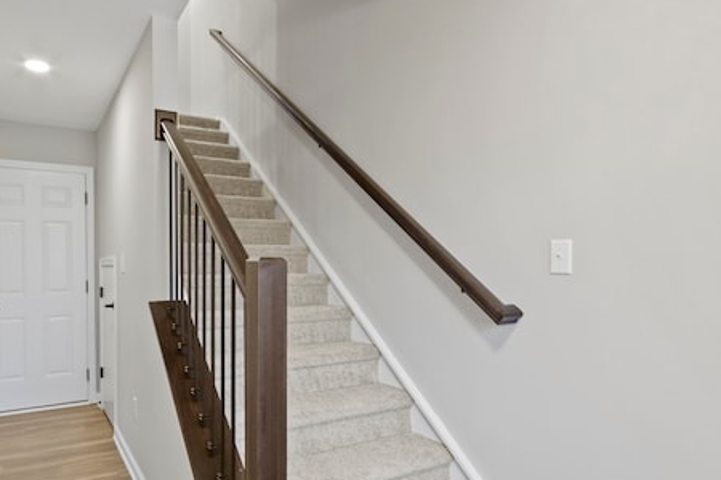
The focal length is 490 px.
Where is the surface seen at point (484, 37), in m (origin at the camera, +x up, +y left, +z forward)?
(0.76, -0.46, 1.91)

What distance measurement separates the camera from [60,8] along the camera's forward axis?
7.27 feet

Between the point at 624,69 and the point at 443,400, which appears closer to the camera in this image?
the point at 624,69

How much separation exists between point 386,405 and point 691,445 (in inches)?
41.6

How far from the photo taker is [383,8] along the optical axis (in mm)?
2427

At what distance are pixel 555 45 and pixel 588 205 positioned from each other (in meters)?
0.54

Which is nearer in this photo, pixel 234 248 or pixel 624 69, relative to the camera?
pixel 234 248

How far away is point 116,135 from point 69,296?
1651mm

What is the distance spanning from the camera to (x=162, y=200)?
2.24m

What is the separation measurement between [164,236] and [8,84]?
6.26 feet

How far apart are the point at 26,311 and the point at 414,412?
11.3 feet

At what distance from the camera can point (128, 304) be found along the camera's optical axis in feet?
9.26

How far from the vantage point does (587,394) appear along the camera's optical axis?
1576mm

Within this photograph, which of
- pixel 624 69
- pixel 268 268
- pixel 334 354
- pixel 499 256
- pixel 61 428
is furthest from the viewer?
pixel 61 428

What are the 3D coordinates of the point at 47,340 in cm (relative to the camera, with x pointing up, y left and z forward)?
(-85, 266, 391)

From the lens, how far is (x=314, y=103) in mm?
2932

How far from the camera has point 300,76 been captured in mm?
3081

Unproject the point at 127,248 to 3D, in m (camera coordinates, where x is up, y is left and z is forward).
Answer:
(-0.06, 1.45, 2.92)

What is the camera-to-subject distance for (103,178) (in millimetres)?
3796

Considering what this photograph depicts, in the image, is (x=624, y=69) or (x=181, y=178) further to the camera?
(x=181, y=178)

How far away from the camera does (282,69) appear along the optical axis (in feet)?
10.8

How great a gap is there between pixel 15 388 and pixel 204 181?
3.48 metres

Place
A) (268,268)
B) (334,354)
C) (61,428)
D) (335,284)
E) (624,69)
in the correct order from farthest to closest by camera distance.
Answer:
(61,428) > (335,284) > (334,354) > (624,69) > (268,268)
